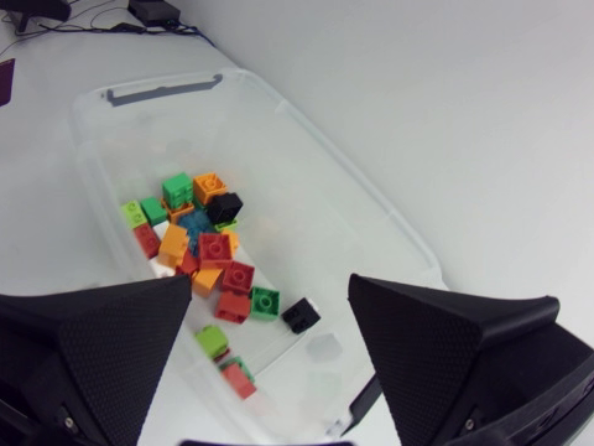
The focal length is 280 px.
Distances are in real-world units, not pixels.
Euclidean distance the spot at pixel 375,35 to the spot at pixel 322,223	376 millimeters
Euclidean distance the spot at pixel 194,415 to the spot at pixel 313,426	168 millimeters
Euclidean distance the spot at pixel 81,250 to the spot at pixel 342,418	306 millimeters
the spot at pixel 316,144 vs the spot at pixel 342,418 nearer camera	the spot at pixel 342,418
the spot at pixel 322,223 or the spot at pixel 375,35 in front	the spot at pixel 322,223
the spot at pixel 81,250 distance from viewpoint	250 millimeters
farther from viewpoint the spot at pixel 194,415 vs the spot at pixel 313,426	the spot at pixel 194,415
